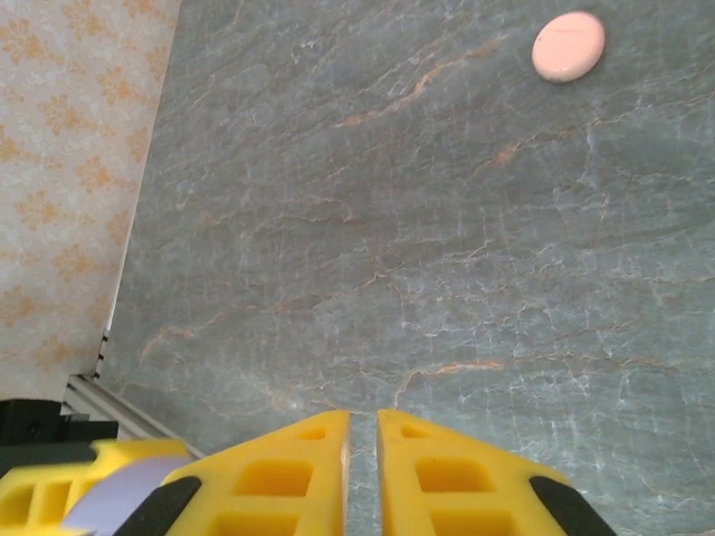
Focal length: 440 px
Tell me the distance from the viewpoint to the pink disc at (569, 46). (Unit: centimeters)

Roughly 31.8 cm.

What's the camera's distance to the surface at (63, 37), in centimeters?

It's about 61.6 cm away.

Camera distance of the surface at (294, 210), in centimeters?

Close to 47.5 cm.

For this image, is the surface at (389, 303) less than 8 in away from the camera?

no

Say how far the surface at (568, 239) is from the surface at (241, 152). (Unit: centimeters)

Straight line: 38.9 cm.

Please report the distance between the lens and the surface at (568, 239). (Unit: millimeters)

Maybe 320 mm.

